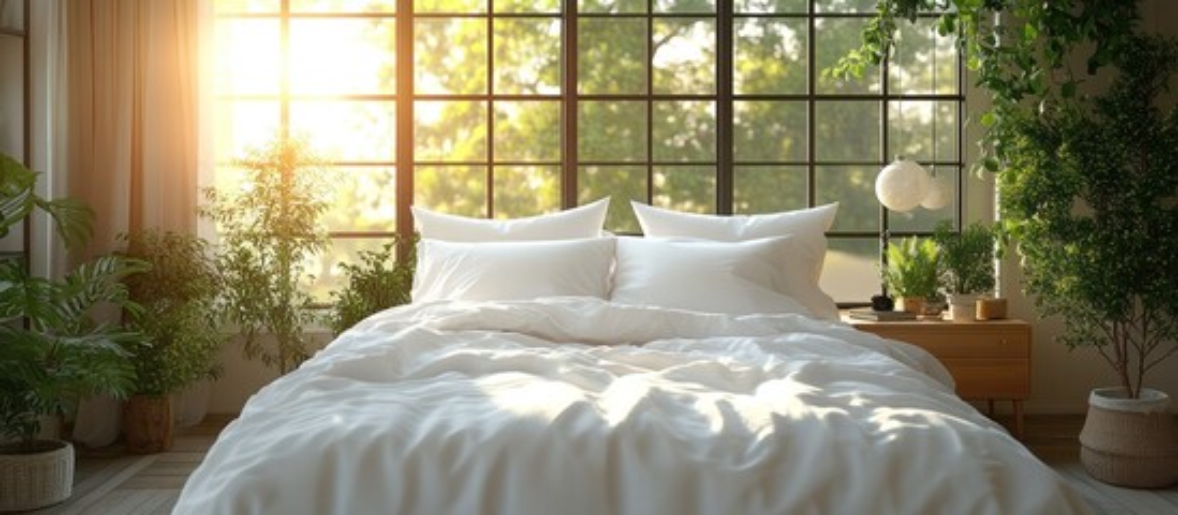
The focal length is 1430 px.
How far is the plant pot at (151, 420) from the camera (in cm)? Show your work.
Opposite edges: (148, 395), (148, 454)
Actual size ≈ 24.7 cm
Size in the image = 454 - 395 = 59 px
Distance = focal length * actual size / size in the image = 1430 * 24.7 / 59 = 598.7 cm
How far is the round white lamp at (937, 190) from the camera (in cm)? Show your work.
Opposite edges: (935, 174), (935, 210)
Actual size ≈ 15.7 cm
Size in the image = 210 - 174 = 36 px
Distance = focal length * actual size / size in the image = 1430 * 15.7 / 36 = 623.6 cm
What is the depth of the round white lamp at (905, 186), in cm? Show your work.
Opposite edges: (874, 186), (930, 186)
Actual size ≈ 24.3 cm
Size in the image = 930 - 874 = 56 px
Distance = focal length * actual size / size in the image = 1430 * 24.3 / 56 = 620.5 cm
